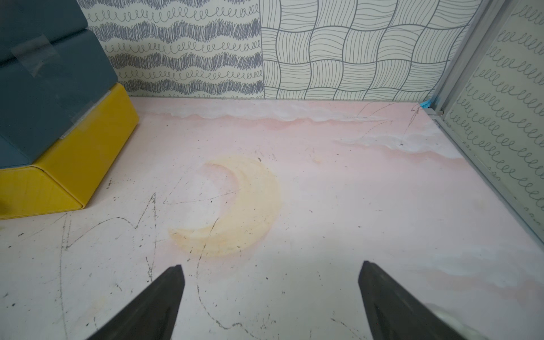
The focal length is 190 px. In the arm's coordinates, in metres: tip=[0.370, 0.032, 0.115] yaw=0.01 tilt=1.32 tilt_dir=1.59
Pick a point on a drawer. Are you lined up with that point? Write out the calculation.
Drawer: pixel (53, 88)
Where the gripper would land if lowered vertically: (272, 326)
Error right in the picture ≈ -0.251 m
Error up in the picture ≈ 0.180 m
Picture right, in the arm's axes = (cos(yaw), sin(yaw)) = (cos(0.01), sin(0.01)) = (1.000, 0.010)
Picture up, in the arm's axes = (-sin(yaw), cos(yaw)) = (-0.010, 1.000)
Move = error right × picture right + error up × picture up = -0.251 × (1.000, 0.010) + 0.180 × (-0.010, 1.000) = (-0.253, 0.177) m
Goal = tip + move = (0.370, 0.032) + (-0.253, 0.177) = (0.117, 0.209) m
Distance to move = √((-0.253)² + 0.177²) = 0.309 m
Lined up (within 0.02 m)? 0.309 ≥ 0.02, so no
